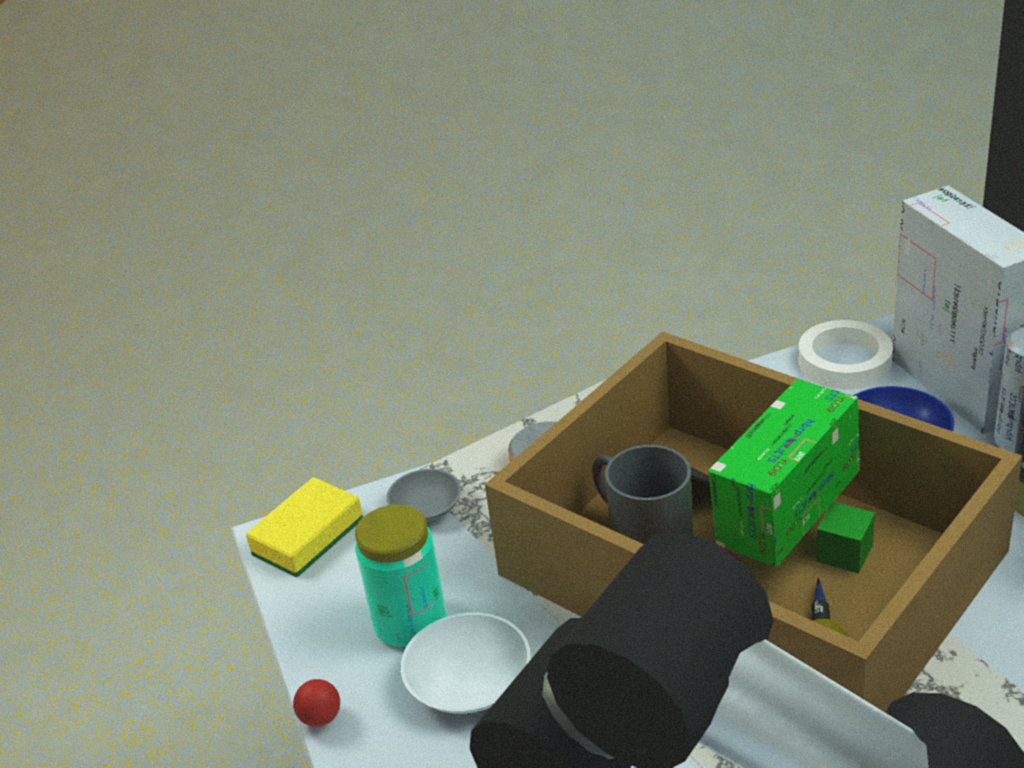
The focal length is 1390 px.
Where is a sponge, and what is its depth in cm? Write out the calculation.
Position in the image: (304, 527)
Edge pixels: (264, 561), (345, 491)
Span in the image = √((345 - 264)² + (561 - 491)²) = 107 px
Actual span ≈ 11.2 cm
Depth = focal length × actual span / span in the image = 1390 × 11.2 / 107 = 145.5 cm
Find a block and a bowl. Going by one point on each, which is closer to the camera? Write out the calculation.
Block: pixel (845, 537), depth ≈ 133.0 cm
Bowl: pixel (426, 492), depth ≈ 151.2 cm
Compare the depths: 133.0 < 151.2
Closer to the camera: block
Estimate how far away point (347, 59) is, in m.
4.164
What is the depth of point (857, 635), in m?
1.285
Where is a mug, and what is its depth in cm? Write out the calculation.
Position in the image: (646, 481)
Edge pixels: (605, 501), (690, 485)
Span in the image = √((690 - 605)² + (501 - 485)²) = 86 px
Actual span ≈ 8.4 cm
Depth = focal length × actual span / span in the image = 1390 × 8.4 / 86 = 135.8 cm
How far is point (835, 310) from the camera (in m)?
2.835
